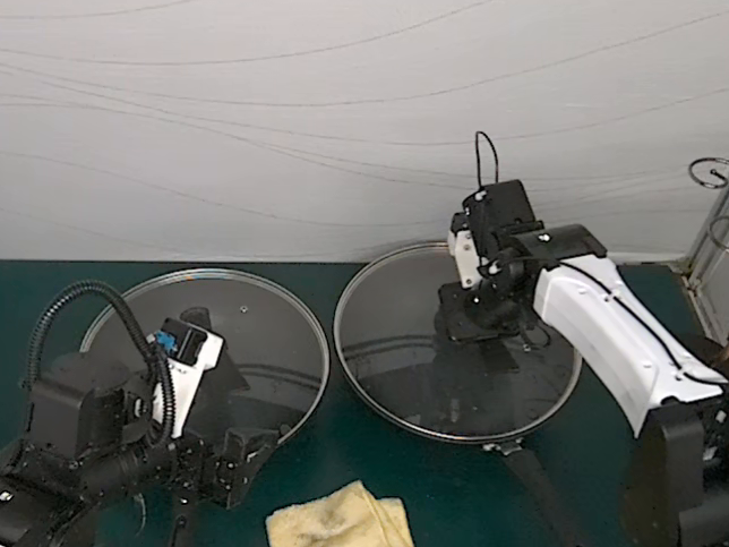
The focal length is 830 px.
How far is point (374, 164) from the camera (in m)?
1.164
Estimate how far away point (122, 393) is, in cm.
61.1
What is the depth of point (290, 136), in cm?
111.2
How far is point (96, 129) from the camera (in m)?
1.078
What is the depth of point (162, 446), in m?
0.653
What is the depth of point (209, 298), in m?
1.089
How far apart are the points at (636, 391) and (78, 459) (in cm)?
41.4
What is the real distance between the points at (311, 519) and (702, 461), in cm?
47.1
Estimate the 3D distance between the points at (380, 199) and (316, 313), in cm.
26.3
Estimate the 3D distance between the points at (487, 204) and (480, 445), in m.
0.299
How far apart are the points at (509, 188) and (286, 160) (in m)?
0.400
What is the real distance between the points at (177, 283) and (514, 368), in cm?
45.0
